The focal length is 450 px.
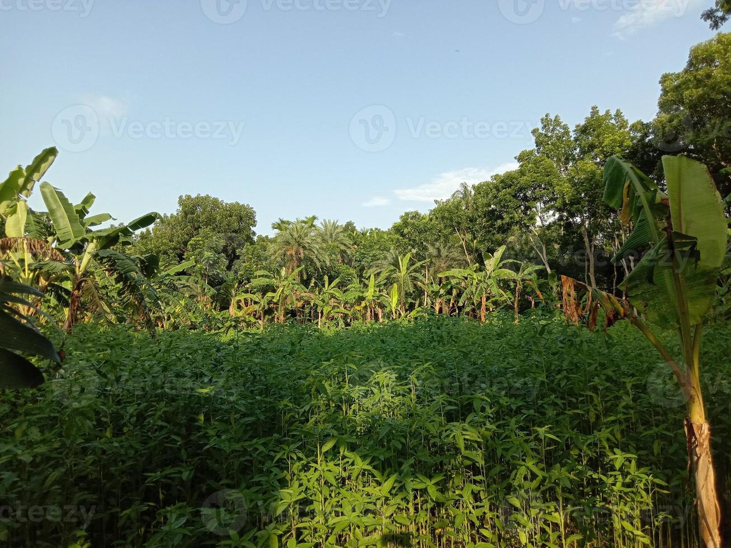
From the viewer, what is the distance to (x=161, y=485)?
10.6 ft

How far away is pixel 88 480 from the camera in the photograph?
9.61 ft

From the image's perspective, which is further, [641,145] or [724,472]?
[641,145]

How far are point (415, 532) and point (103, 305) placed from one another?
796 cm

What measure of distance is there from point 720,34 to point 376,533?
1949 centimetres

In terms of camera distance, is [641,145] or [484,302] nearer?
[484,302]

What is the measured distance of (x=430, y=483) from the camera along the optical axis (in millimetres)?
2721

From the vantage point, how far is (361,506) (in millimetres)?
2660

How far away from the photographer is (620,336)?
243 inches

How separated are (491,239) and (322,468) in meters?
24.7

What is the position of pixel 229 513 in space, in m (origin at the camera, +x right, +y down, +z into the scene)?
(-0.79, 1.38, 2.58)

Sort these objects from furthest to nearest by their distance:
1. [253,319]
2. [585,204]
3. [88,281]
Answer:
[585,204], [253,319], [88,281]

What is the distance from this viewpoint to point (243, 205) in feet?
147

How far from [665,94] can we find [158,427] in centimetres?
2117

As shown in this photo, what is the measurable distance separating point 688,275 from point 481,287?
11.7 metres

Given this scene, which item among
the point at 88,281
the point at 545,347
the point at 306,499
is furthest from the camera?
the point at 88,281

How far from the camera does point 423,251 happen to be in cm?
2964

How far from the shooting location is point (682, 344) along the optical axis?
3.29 meters

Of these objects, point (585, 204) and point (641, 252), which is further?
point (585, 204)

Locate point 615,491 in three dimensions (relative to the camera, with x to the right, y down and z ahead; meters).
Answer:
(1.63, 1.42, 2.93)

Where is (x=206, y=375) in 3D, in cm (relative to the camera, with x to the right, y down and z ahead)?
(-130, 83, 366)

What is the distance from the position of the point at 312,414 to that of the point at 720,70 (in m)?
18.2

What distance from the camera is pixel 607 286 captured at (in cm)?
2428
